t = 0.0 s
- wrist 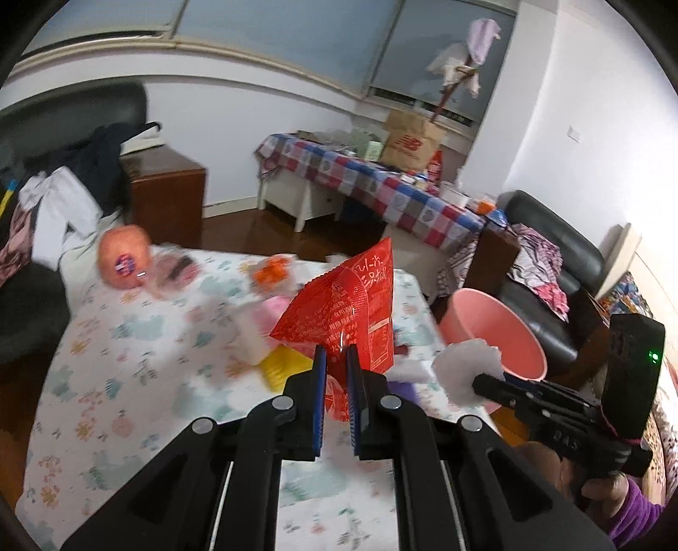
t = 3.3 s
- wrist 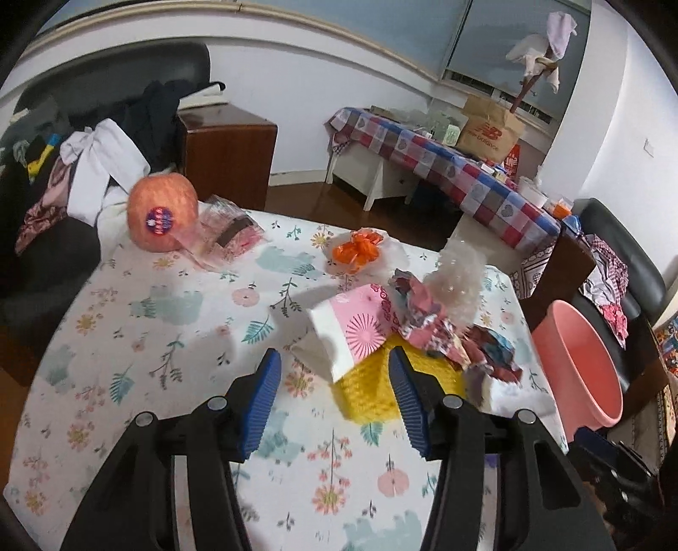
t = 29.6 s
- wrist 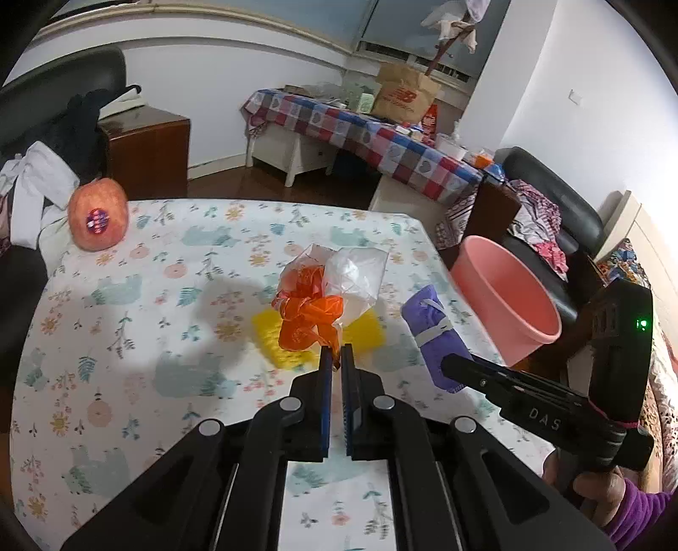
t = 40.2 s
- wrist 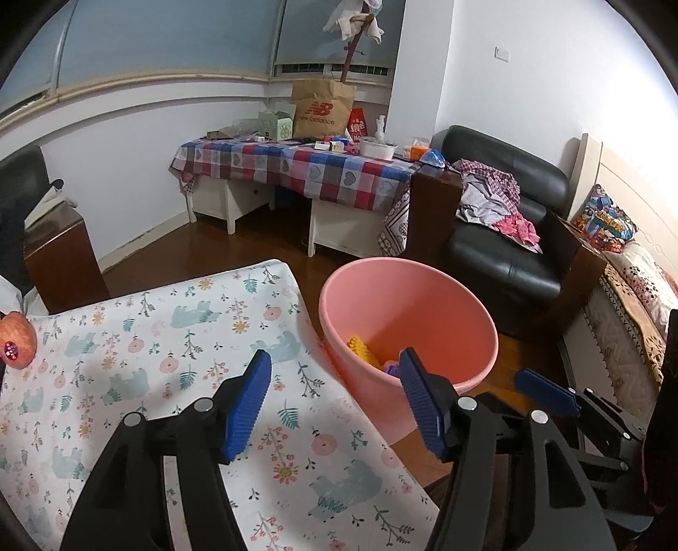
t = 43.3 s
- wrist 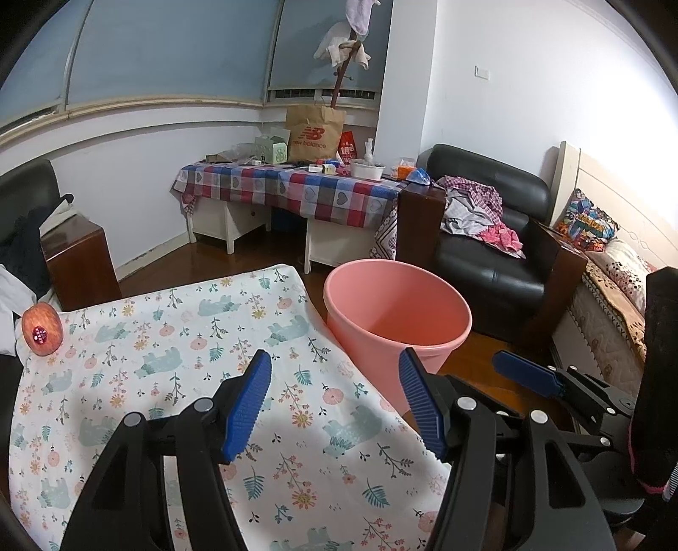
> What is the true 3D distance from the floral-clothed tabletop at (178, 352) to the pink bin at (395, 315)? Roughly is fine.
387 mm.
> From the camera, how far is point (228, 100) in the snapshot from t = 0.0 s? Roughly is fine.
1009 mm.
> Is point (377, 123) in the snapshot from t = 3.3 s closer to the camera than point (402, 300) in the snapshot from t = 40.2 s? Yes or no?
No.
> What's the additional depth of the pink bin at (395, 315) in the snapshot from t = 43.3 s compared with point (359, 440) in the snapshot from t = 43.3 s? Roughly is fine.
283 mm.
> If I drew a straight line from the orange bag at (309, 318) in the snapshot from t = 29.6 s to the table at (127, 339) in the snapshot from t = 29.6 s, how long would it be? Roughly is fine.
161 mm.
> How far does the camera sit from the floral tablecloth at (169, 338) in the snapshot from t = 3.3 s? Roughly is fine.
164 mm.
